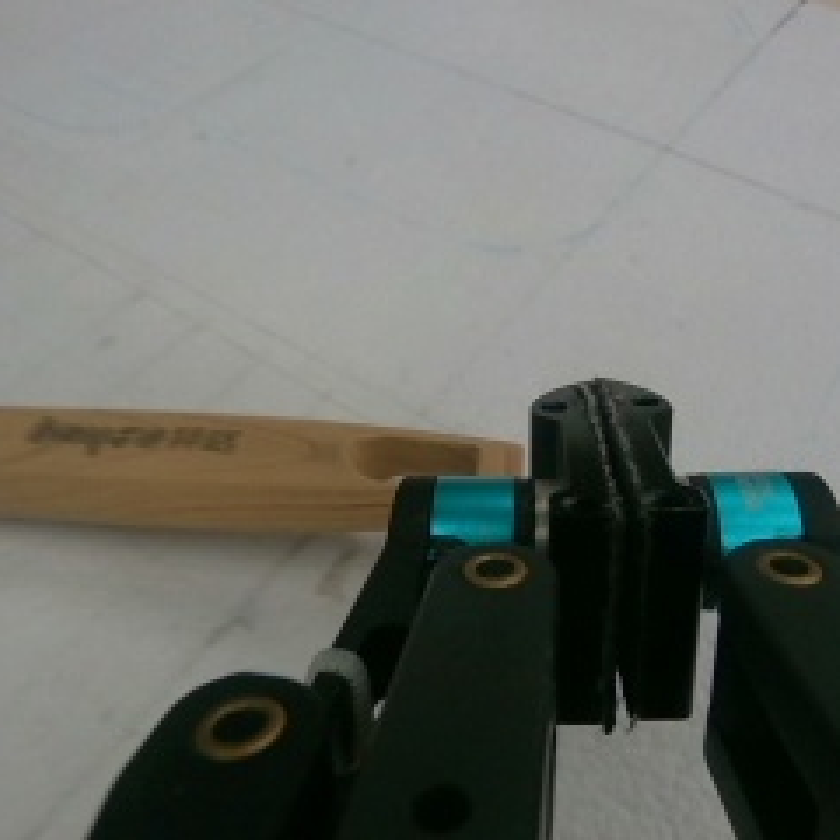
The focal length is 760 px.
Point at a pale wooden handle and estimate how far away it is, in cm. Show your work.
Pixel: (64, 463)
Edge pixels: (182, 525), (188, 413)
Apparent size = sqrt((188 - 182)^2 + (525 - 413)^2) = 112 px
Real size ≈ 2.1 cm
Depth = focal length * real size / apparent size = 760 * 2.1 / 112 = 14.2 cm
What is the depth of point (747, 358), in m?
0.180
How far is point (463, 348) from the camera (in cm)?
17.8
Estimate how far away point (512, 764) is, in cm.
4.6
